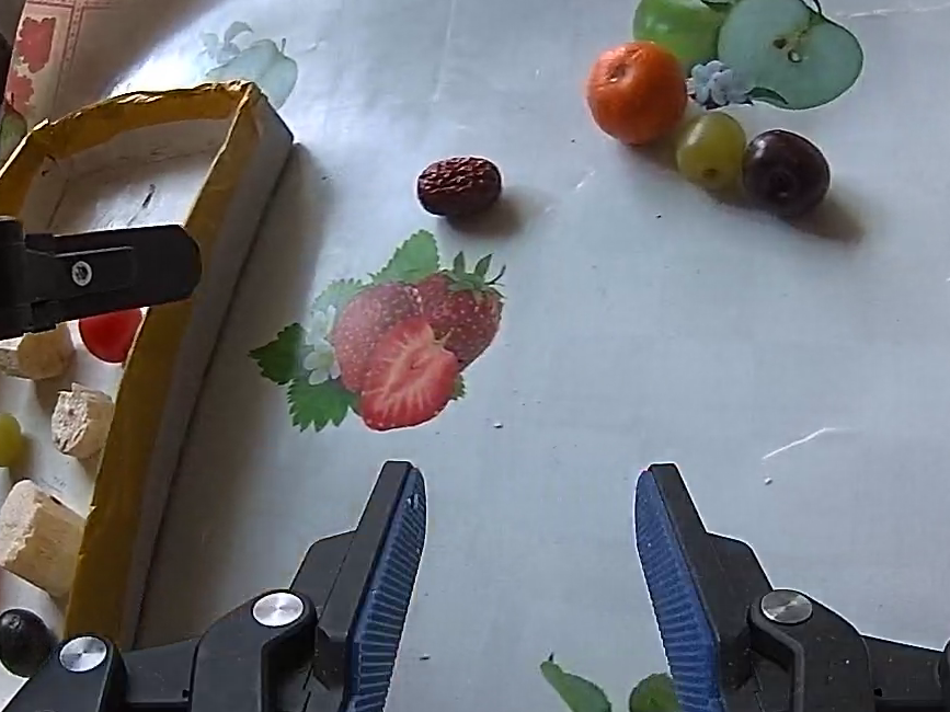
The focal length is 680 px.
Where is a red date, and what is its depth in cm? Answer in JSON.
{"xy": [459, 187], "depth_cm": 22.7}
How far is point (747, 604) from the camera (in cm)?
7.9
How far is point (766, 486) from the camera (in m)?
0.163
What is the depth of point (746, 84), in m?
0.229
